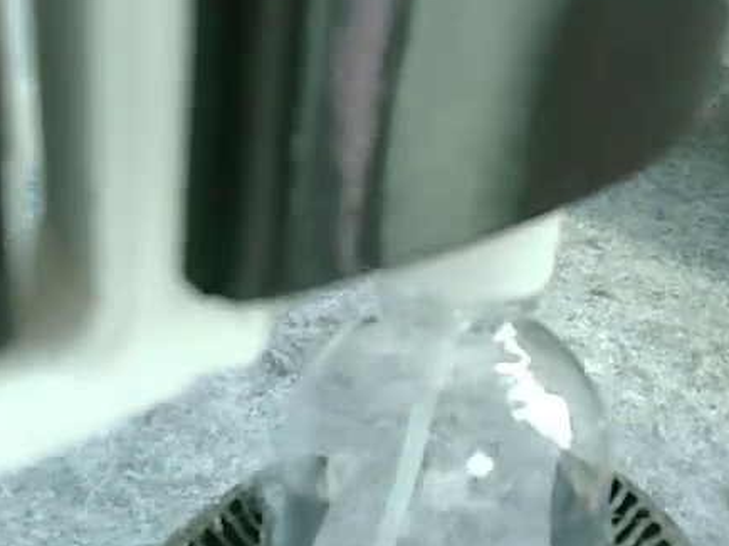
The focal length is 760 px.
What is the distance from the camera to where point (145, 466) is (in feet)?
0.707

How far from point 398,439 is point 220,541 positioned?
29 mm

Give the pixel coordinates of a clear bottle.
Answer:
(430, 474)

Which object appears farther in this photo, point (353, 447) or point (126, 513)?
point (126, 513)

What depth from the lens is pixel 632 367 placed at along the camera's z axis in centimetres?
25.5

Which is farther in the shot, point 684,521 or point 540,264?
point 684,521

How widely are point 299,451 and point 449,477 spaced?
2.2 cm

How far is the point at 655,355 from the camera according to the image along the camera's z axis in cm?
25.9

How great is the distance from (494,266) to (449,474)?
27 millimetres

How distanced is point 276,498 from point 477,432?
1.28 inches

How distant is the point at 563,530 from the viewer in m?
0.093

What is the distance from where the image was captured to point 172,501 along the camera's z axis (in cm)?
20.8

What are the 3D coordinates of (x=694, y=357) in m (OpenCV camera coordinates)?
(0.117, 0.030, 0.260)

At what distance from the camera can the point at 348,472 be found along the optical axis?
9.6cm

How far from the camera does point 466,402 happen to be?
9.2 cm

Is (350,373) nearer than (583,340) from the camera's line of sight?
Yes

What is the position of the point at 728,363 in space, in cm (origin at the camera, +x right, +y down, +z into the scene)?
(12.8, 3.2, 25.9)

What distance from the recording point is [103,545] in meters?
0.198
